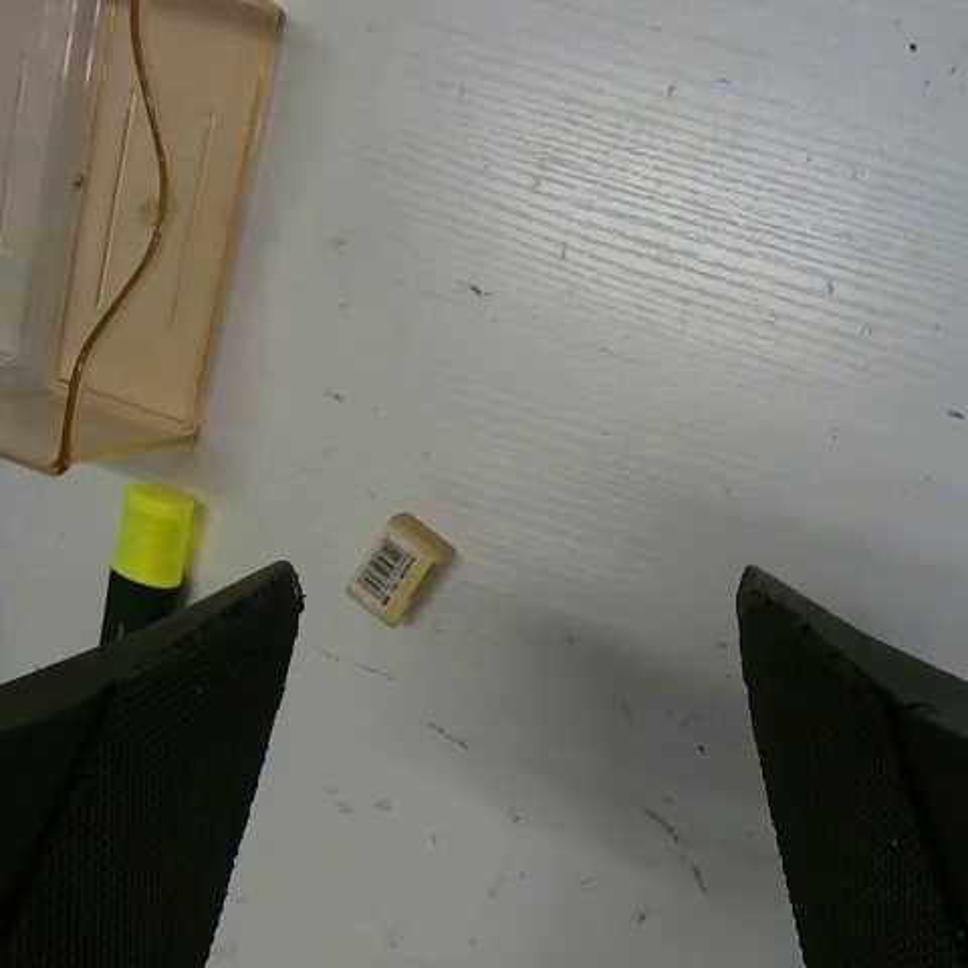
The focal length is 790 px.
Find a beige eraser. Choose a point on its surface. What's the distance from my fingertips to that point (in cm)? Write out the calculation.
Where the fingertips would meet: pixel (515, 584), depth ≈ 14.9 cm
Beige eraser: pixel (400, 567), depth ≈ 26.2 cm
Forward = object depth − fingertip depth = 26.2 − 14.9 = 11.3 cm
Right of the fingertips ≈ -4.3 cm
Down from the fingertips ≈ 0.7 cm
Straight-line distance = √(forward² + right² + down²) = √(11.3² + (-4.3)² + 0.7²) = 12.1 cm
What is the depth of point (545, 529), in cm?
26.2
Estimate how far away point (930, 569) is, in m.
0.235
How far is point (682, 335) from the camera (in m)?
0.243
